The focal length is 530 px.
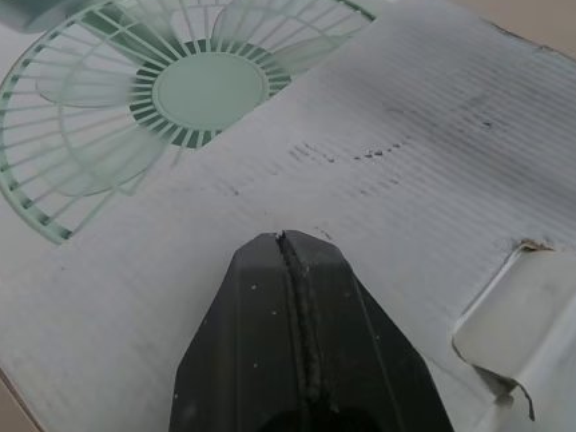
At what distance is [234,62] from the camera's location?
13.5 cm

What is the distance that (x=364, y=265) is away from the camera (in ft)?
0.33

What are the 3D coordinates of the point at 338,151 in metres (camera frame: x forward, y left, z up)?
(0.119, -0.011, 0.014)

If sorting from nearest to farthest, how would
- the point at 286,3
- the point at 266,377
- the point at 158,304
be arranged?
1. the point at 266,377
2. the point at 158,304
3. the point at 286,3

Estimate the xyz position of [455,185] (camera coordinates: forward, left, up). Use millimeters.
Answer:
(112, -35, 6)

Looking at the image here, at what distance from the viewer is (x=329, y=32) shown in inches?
5.62

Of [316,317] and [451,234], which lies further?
[451,234]

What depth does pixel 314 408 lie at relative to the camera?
0.06 m

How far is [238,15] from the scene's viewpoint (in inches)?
5.78

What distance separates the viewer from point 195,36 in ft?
0.46

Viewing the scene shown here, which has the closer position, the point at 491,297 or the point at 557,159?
the point at 491,297

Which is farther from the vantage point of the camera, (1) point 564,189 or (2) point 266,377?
(1) point 564,189

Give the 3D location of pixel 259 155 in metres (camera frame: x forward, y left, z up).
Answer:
(0.116, 0.006, 0.013)

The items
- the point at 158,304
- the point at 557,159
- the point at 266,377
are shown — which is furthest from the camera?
the point at 557,159

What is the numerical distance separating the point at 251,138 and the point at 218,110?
1.2 cm

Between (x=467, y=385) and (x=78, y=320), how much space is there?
6.5 centimetres

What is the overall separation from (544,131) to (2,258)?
0.12m

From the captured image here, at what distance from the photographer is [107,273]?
0.10m

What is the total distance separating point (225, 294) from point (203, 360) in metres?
0.01

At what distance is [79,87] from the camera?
0.419 feet

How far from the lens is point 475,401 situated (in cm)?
8.2

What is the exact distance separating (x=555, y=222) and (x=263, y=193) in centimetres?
5.8

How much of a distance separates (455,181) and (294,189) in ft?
0.11
